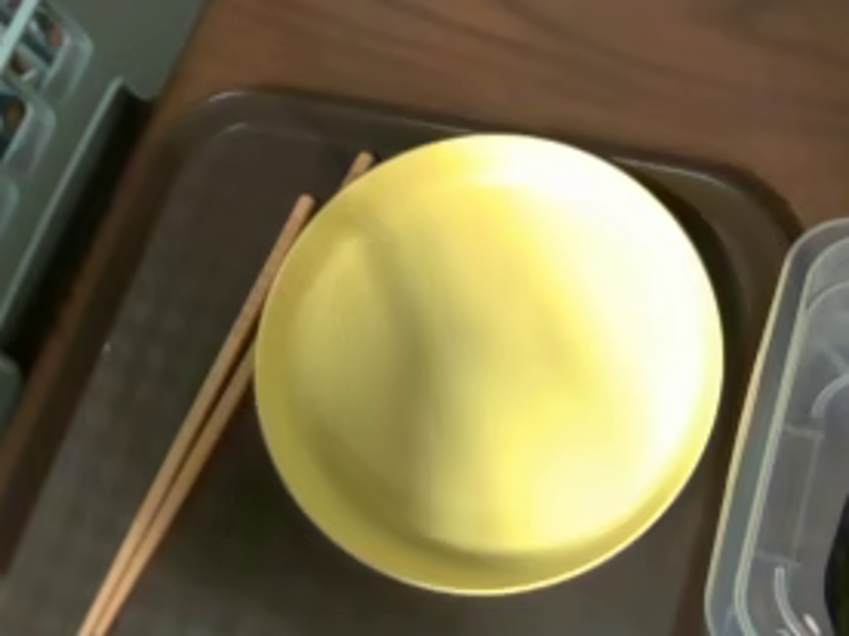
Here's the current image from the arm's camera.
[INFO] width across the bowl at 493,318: 184 millimetres.
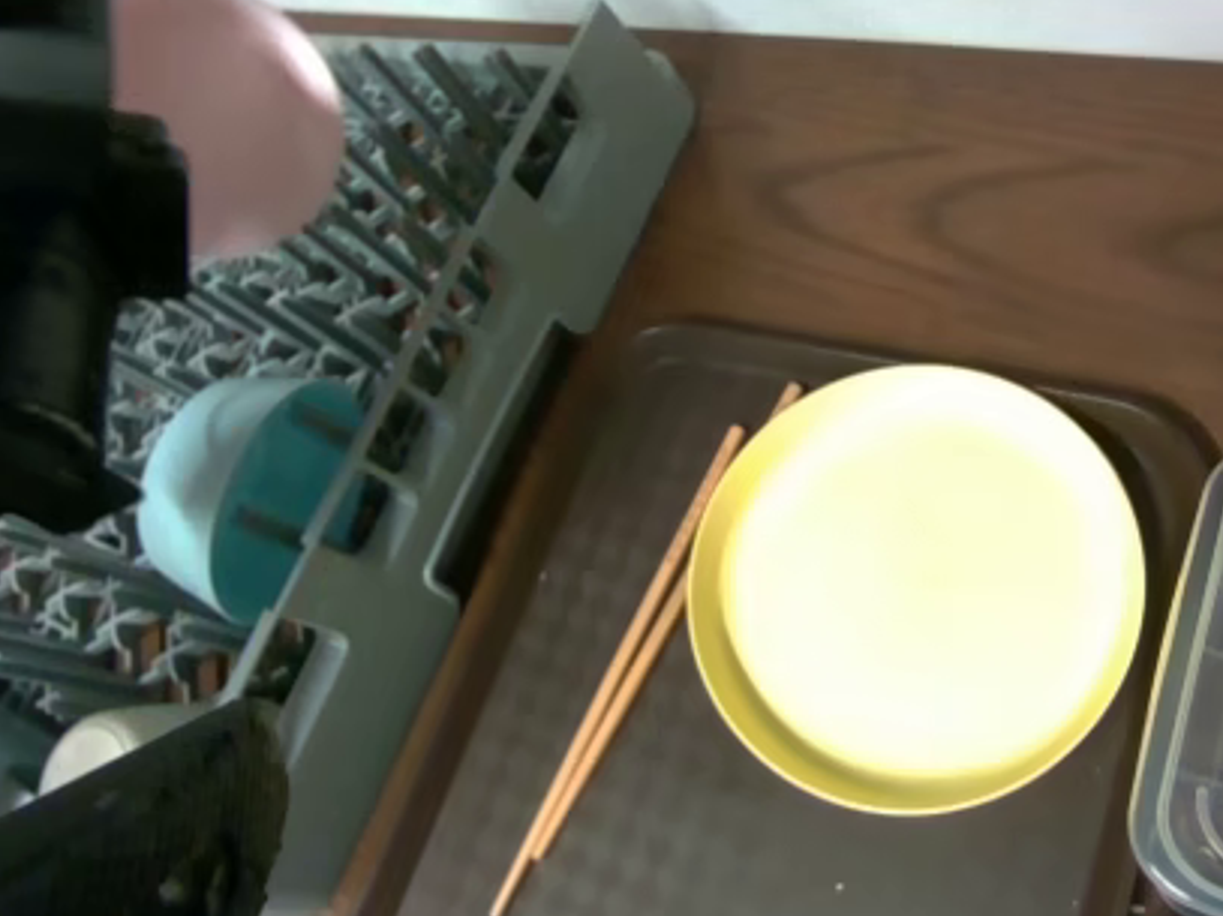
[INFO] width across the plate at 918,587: 185 millimetres.
